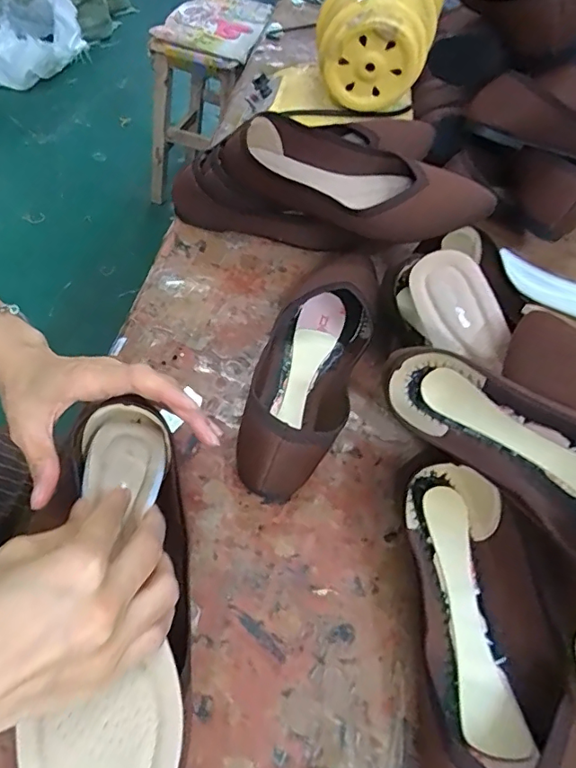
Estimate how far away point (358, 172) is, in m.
0.44
